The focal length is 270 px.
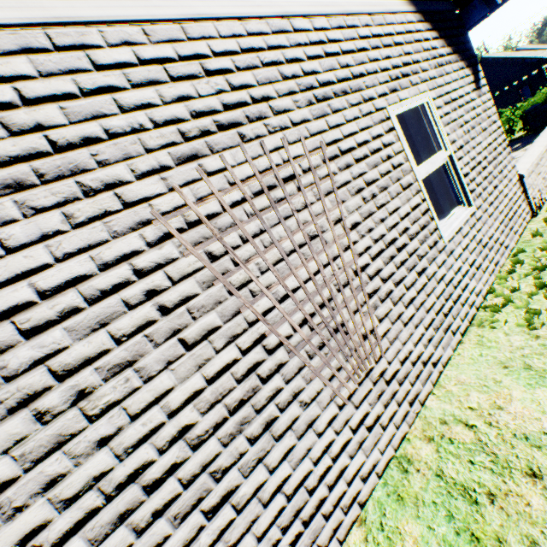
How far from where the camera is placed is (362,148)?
100 inches

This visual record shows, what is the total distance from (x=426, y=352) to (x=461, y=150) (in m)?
2.79

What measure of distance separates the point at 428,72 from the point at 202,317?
13.4 ft

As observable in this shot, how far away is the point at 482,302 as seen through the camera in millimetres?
3398

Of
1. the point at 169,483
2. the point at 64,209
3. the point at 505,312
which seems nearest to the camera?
the point at 64,209

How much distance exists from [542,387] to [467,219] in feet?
6.92

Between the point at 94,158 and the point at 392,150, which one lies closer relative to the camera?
the point at 94,158

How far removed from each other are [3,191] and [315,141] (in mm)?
1978

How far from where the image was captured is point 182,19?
1746 mm

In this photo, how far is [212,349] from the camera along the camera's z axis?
158 centimetres

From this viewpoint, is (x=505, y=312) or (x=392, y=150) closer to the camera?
(x=392, y=150)

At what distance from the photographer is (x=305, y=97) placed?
2.24 meters

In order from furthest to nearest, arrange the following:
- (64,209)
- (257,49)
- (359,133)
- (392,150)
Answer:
1. (392,150)
2. (359,133)
3. (257,49)
4. (64,209)

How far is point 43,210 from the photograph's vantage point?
1255 mm

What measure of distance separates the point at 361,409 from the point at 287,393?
718 millimetres

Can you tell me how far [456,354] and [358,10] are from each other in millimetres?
3716

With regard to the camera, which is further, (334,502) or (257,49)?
(257,49)

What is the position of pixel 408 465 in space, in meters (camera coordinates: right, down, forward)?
(1.05, 1.48, 2.11)

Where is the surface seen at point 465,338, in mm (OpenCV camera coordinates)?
(2162, 737, 3082)

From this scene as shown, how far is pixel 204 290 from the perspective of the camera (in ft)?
5.25

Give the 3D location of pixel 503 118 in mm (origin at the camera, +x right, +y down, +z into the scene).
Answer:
(15646, -10537, 18578)

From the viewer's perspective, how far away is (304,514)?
5.75ft

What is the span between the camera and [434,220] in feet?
9.96
